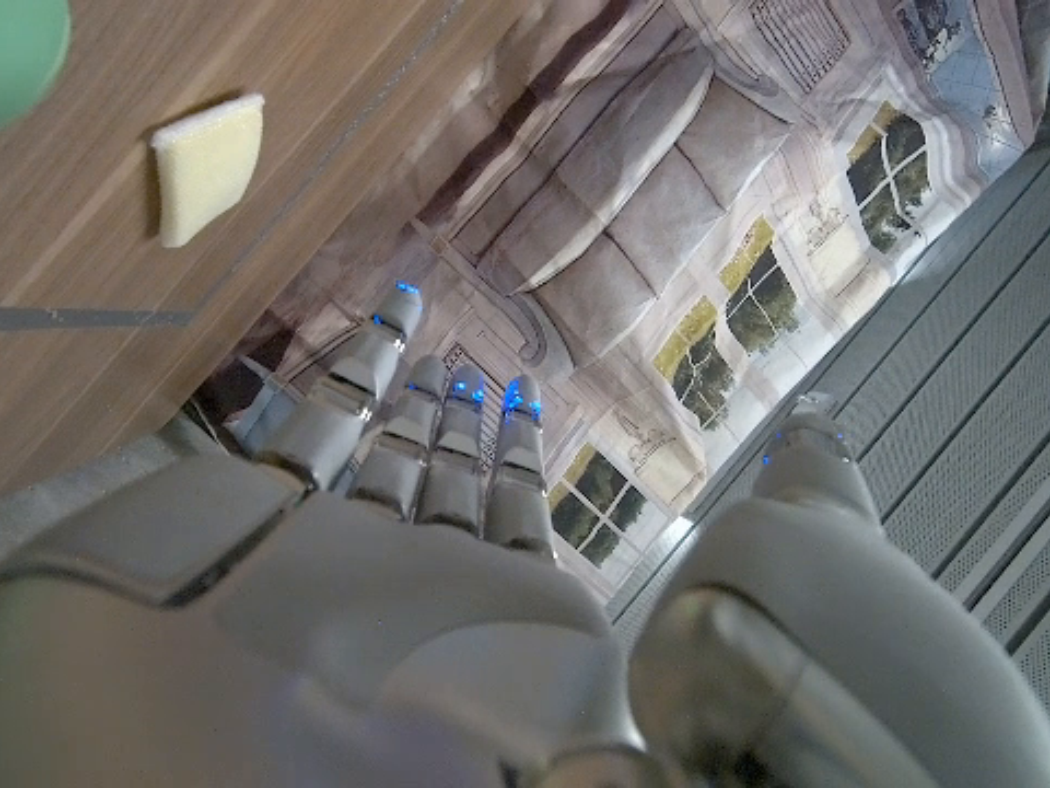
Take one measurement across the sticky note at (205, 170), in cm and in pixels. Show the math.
Actual size ≈ 6.8 cm
Edges: (156, 176), (254, 166)
Size in the image = √((254 - 156)² + (176 - 166)²) = 99 px
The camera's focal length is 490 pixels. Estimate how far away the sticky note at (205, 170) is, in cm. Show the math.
Depth = focal length · actual size / size in the image = 490 · 6.8 / 99 = 33.7 cm
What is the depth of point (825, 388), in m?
1.97
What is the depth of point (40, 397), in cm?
39.7
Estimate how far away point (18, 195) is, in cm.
24.1
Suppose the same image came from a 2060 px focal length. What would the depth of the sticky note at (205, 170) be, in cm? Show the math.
Depth = focal length · actual size / size in the image = 2060 · 6.8 / 99 = 141.5 cm
